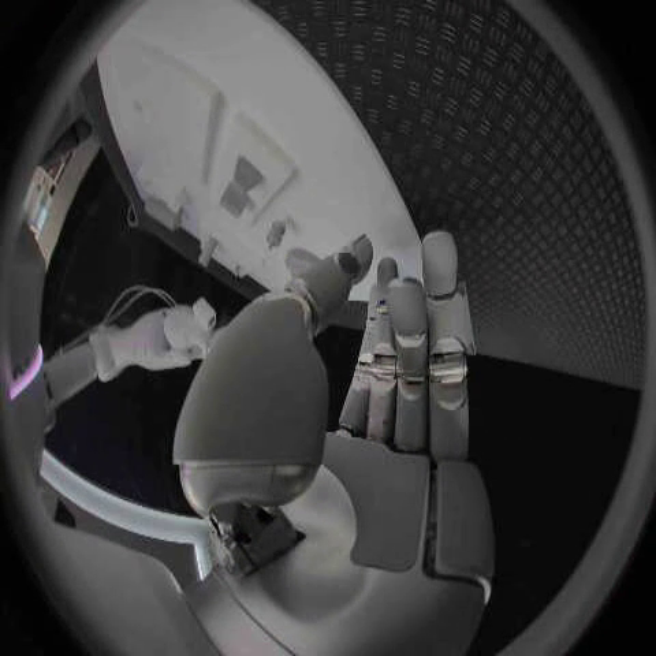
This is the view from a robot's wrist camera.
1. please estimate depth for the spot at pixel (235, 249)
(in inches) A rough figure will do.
10 in
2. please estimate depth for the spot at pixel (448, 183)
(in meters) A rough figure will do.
0.08 m
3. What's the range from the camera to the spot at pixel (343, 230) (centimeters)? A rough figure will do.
15 cm
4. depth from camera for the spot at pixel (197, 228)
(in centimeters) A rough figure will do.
26 cm
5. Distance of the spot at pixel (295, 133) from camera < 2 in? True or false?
False
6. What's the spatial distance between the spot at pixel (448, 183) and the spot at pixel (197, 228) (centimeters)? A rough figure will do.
36 cm
